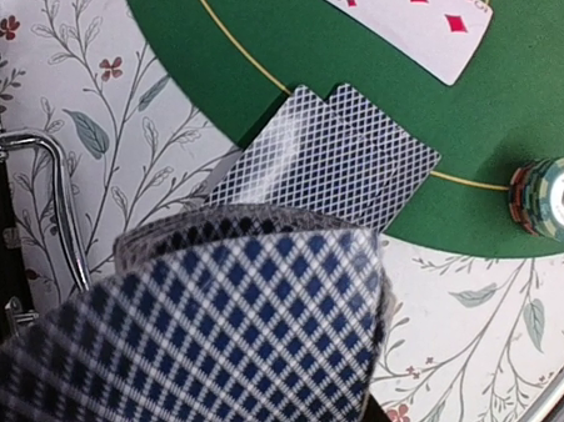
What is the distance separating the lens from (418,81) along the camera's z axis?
20.4cm

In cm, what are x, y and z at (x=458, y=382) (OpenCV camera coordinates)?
(9.6, 9.4, 20.7)

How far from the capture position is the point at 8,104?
19.9 centimetres

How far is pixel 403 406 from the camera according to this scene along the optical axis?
20.6 centimetres

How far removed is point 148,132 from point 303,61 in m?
0.085

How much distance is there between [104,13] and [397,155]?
0.563 feet

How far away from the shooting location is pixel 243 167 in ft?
0.628

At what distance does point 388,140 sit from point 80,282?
16.7cm

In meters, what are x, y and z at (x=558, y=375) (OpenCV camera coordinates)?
(0.167, 0.102, 0.209)

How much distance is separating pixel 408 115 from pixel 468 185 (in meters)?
0.048

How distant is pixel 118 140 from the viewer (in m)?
0.201

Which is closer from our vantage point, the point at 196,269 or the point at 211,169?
the point at 196,269

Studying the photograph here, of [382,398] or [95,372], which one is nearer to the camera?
[95,372]

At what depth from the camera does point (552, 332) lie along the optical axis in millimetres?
209

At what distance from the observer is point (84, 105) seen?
0.201m

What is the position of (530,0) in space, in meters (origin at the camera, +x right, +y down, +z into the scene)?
(0.153, -0.122, 0.206)

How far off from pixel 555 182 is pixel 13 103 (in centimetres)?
28.3

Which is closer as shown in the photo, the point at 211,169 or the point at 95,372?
the point at 95,372

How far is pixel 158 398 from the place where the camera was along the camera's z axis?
0.043 meters

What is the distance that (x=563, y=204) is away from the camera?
172 millimetres

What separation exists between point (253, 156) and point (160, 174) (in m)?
0.048
